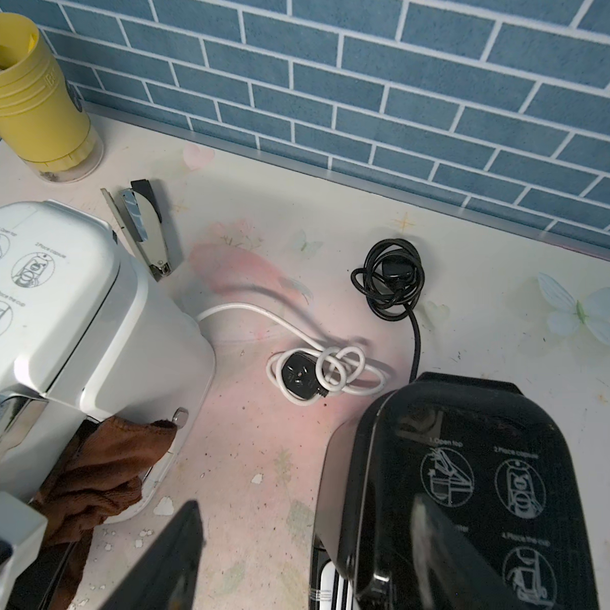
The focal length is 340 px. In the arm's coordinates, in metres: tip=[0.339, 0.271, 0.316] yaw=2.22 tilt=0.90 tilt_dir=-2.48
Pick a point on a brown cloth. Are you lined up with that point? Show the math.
Brown cloth: at (92, 486)
Where the gripper would land if it went straight down: (302, 495)
Offset right in the image ≈ -0.154 m
Offset up in the image ≈ 0.006 m
Image right, in the arm's axes = (cos(yaw), sin(yaw)) = (cos(2.22), sin(2.22)) = (-0.605, 0.797)
Image up, in the arm's axes = (-sin(yaw), cos(yaw)) = (-0.797, -0.605)
Move = offset right * image right + offset up * image up = -0.154 * (-0.605, 0.797) + 0.006 * (-0.797, -0.605) = (0.088, -0.126) m
New position = tip + move = (0.339, 0.271) + (0.088, -0.126) = (0.427, 0.145) m
Distance to move = sqrt(0.088^2 + (-0.126)^2) = 0.154 m
Lined up (within 0.02 m)? 0.154 >= 0.02, so no
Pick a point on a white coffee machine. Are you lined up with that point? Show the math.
White coffee machine: at (34, 335)
Where the gripper would land if it went straight down: (302, 495)
Offset right in the image ≈ -0.147 m
Offset up in the image ≈ 0.075 m
Image right, in the arm's axes = (cos(yaw), sin(yaw)) = (cos(2.22), sin(2.22)) = (-0.605, 0.797)
Image up, in the arm's axes = (-sin(yaw), cos(yaw)) = (-0.797, -0.605)
Move = offset right * image right + offset up * image up = -0.147 * (-0.605, 0.797) + 0.075 * (-0.797, -0.605) = (0.029, -0.163) m
New position = tip + move = (0.339, 0.271) + (0.029, -0.163) = (0.368, 0.108) m
Distance to move = sqrt(0.029^2 + (-0.163)^2) = 0.166 m
Lined up (within 0.02 m)? 0.166 >= 0.02, so no
